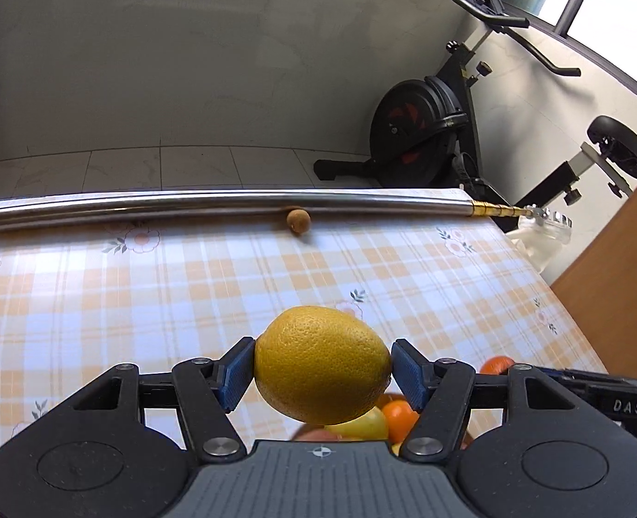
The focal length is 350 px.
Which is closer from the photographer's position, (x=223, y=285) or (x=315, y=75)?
(x=223, y=285)

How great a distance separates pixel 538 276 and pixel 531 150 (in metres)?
0.832

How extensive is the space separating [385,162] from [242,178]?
0.587 m

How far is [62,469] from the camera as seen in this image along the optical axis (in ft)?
0.141

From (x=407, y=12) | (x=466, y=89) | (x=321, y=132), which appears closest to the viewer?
(x=466, y=89)

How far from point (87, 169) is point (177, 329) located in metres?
1.157

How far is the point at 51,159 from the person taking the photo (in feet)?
3.379

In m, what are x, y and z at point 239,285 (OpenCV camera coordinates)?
(-0.078, 0.026, 0.334)

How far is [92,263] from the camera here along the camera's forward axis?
0.949 feet

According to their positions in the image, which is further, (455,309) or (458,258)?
(458,258)

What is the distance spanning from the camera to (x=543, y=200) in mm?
821

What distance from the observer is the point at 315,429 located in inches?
9.07

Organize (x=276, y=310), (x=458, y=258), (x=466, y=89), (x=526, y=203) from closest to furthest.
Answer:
(x=276, y=310), (x=458, y=258), (x=526, y=203), (x=466, y=89)

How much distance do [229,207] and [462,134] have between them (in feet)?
3.251

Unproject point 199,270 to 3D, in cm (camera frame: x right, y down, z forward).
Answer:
(-11.8, 1.2, 32.9)

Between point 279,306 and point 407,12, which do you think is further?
point 407,12

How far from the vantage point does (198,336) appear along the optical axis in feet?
0.924

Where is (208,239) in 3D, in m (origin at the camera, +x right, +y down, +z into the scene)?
(-0.119, -0.021, 0.361)

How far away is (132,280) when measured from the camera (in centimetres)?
29.4

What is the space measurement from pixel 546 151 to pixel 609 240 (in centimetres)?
77.2

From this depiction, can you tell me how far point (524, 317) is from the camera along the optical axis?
1.435 feet

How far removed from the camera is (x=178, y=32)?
95.5 centimetres

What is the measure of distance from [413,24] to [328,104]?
0.543 m
